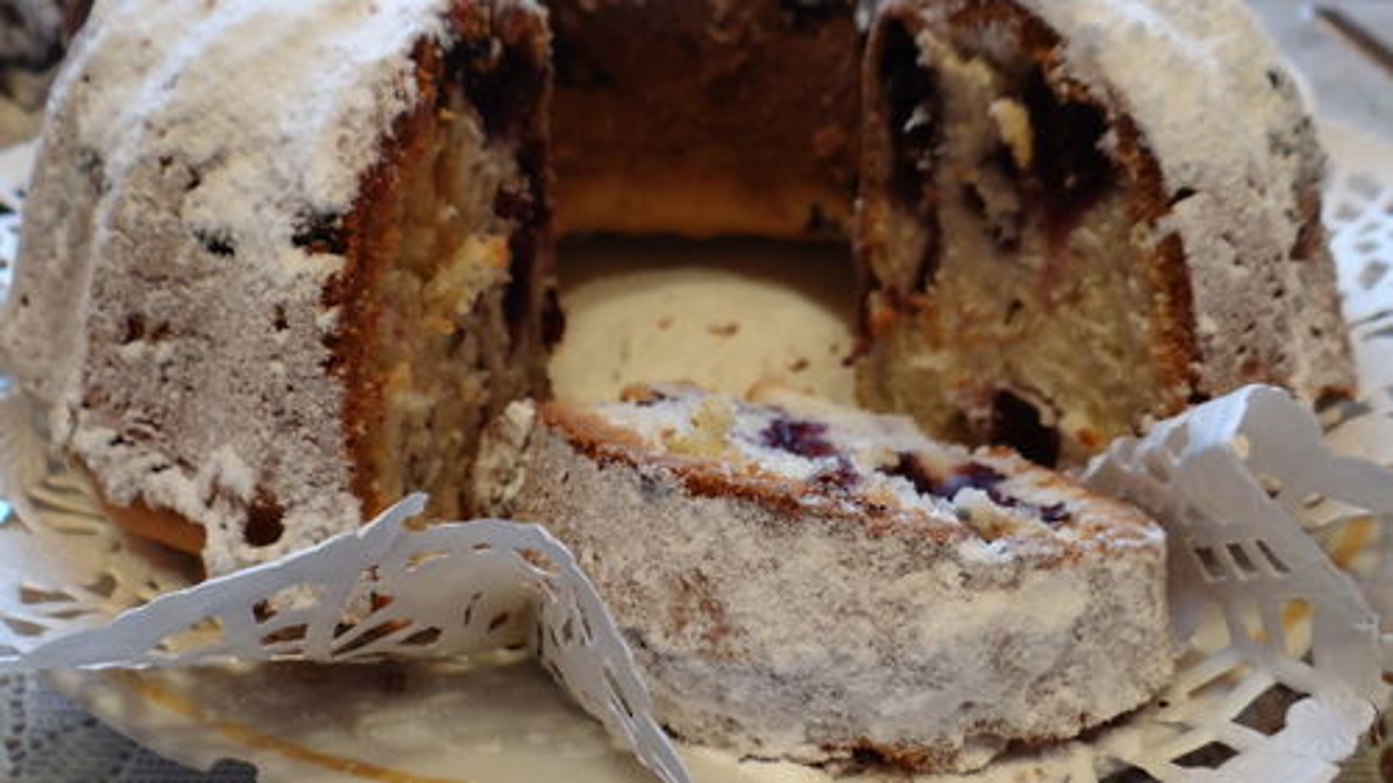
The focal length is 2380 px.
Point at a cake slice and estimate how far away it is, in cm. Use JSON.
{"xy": [839, 578], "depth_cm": 34.4}
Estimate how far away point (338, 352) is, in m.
0.355
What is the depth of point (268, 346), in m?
0.356
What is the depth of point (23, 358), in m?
0.397
